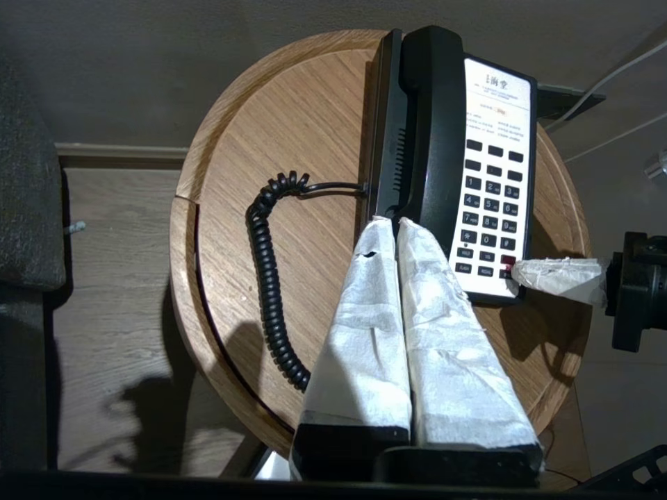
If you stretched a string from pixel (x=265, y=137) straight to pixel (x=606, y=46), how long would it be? Around 56.5 cm.
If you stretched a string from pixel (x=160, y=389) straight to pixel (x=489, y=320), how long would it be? Around 69.6 cm.
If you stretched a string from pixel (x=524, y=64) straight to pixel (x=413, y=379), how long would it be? Around 72.2 cm.
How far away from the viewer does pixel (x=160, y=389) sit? Close to 88.1 cm.
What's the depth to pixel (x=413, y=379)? Approximately 7.4 cm.
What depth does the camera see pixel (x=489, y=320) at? 41.5 cm, roughly.
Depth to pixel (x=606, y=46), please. I'd estimate 64.4 cm.
